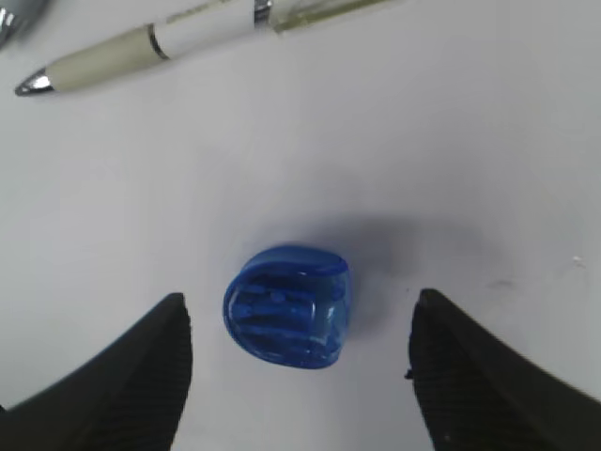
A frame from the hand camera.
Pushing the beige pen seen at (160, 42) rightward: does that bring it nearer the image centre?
yes

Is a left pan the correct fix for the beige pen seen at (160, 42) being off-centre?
yes

